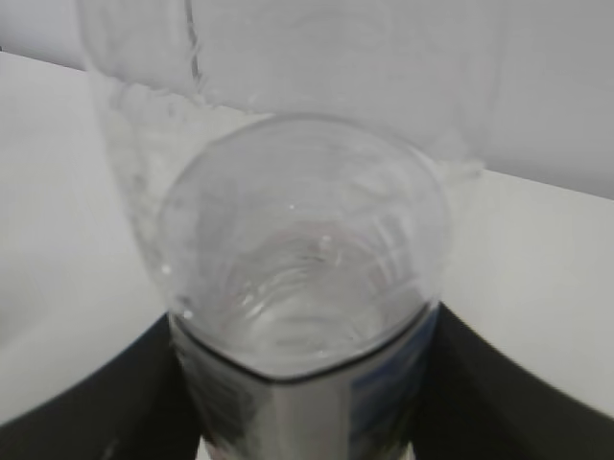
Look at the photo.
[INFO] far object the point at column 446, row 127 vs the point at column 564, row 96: The point at column 446, row 127
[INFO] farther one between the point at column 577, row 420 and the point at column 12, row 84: The point at column 12, row 84
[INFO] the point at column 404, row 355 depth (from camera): 10.7 cm
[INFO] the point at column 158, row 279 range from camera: 26.4 cm
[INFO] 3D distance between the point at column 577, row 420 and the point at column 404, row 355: 4.6 cm
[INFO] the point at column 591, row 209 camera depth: 33.0 cm
